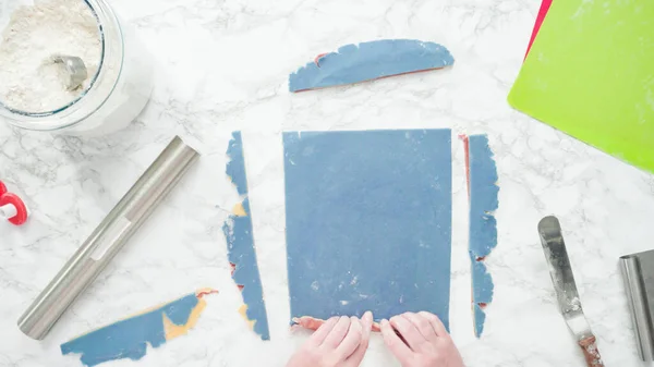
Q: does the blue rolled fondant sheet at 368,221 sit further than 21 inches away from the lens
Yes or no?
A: Yes.
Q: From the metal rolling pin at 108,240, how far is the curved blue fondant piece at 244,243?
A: Approximately 7.9 inches.
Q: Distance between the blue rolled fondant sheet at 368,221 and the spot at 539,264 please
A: Approximately 10.4 inches.
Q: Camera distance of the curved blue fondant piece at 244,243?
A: Approximately 40.1 inches.
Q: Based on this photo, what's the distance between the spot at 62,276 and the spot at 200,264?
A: Approximately 7.9 inches.
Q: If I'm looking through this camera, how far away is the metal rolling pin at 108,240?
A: Approximately 39.4 inches.
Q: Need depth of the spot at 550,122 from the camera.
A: Approximately 39.8 inches.
